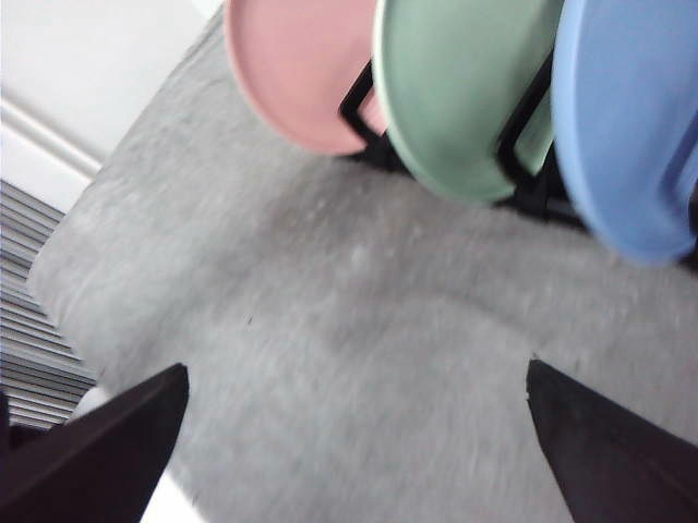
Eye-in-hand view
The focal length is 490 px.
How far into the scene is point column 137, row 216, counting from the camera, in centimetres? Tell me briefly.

Point column 137, row 216 sits about 68.0 cm away.

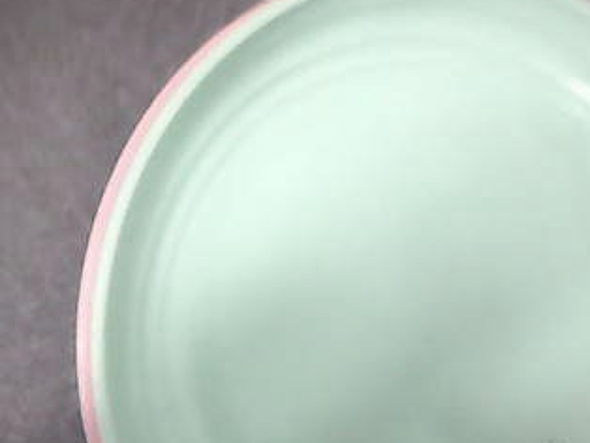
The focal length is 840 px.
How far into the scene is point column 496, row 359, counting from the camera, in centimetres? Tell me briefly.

Point column 496, row 359 sits about 25.8 cm away.

